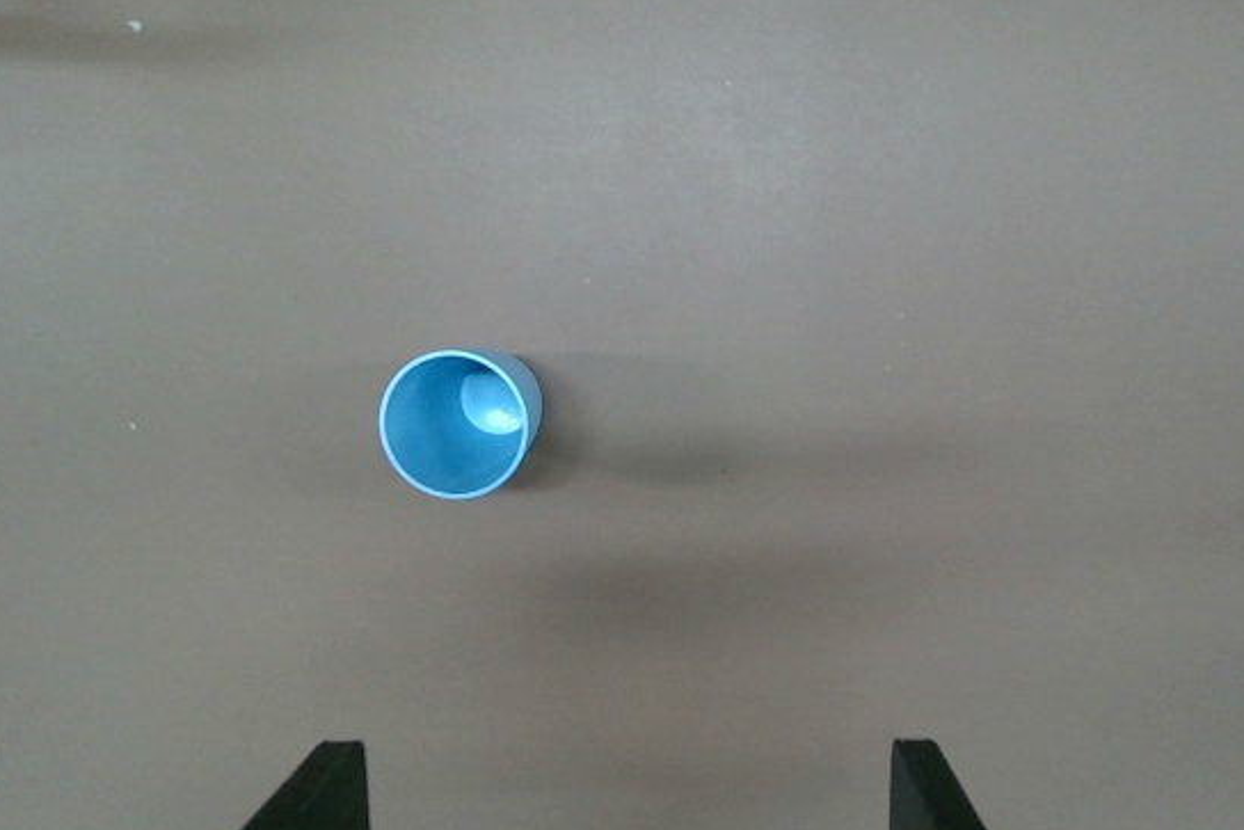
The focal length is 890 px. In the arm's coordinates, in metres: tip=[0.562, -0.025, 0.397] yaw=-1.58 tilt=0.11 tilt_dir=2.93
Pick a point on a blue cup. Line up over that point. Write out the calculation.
Blue cup: at (460, 412)
Spot straight below the gripper: (687, 394)
Error right in the image ≈ -0.143 m
Error up in the image ≈ -0.008 m
Image right, in the arm's axes = (cos(yaw), sin(yaw)) = (cos(-1.58), sin(-1.58)) = (-0.009, -1.000)
Image up, in the arm's axes = (-sin(yaw), cos(yaw)) = (1.000, -0.009)
Move = error right * image right + error up * image up = -0.143 * (-0.009, -1.000) + (-0.008) * (1.000, -0.009) = (-0.007, 0.143) m
Goal = tip + move = (0.562, -0.025) + (-0.007, 0.143) = (0.555, 0.118) m
Length of the move = sqrt((-0.007)^2 + 0.143^2) = 0.143 m
Lined up before moving (within 0.02 m)? 0.143 >= 0.02, so no
